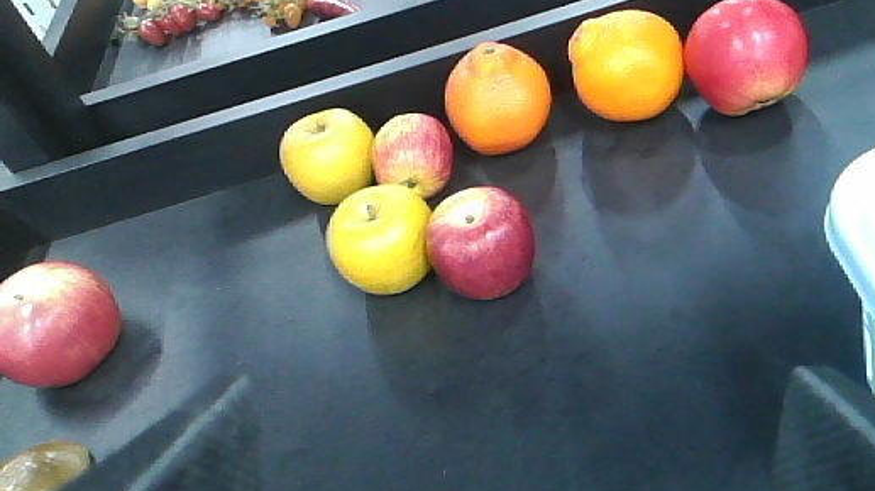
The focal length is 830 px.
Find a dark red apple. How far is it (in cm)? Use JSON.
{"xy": [479, 236], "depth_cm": 57.2}
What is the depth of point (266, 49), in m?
0.820
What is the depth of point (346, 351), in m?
0.607
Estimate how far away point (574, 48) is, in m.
0.696
